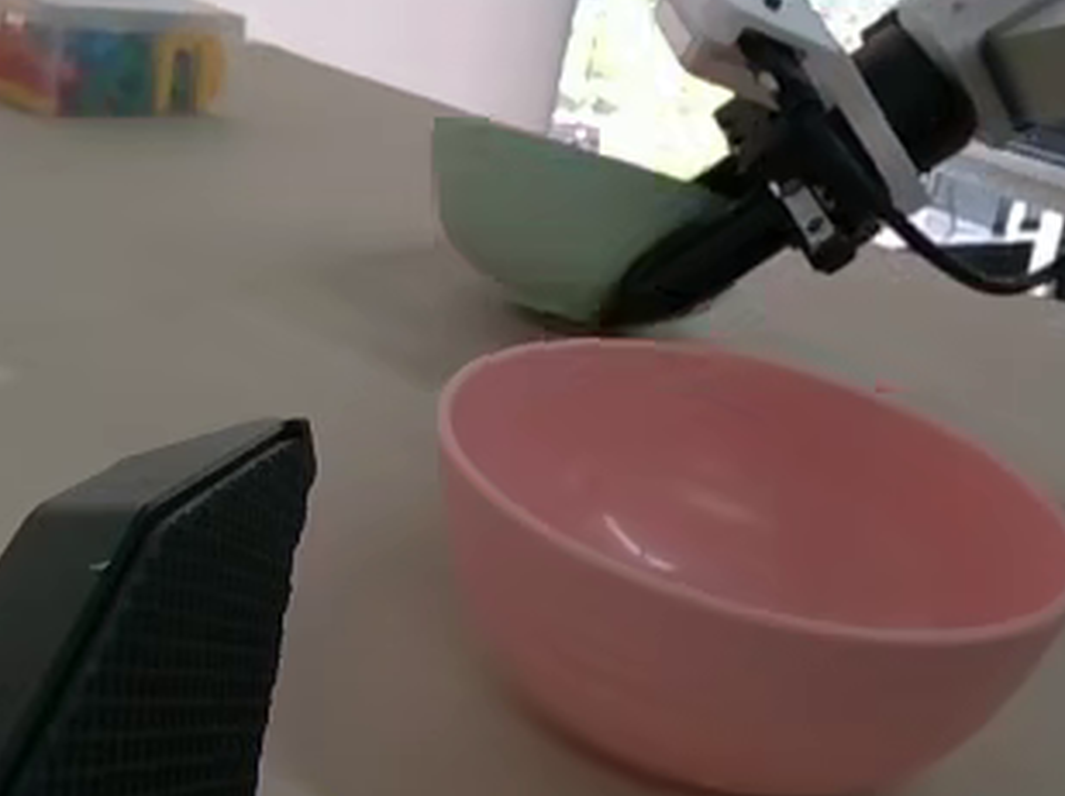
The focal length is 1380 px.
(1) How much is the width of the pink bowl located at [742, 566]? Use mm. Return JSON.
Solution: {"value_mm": 110}
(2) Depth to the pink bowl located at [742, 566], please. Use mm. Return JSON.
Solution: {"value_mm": 336}
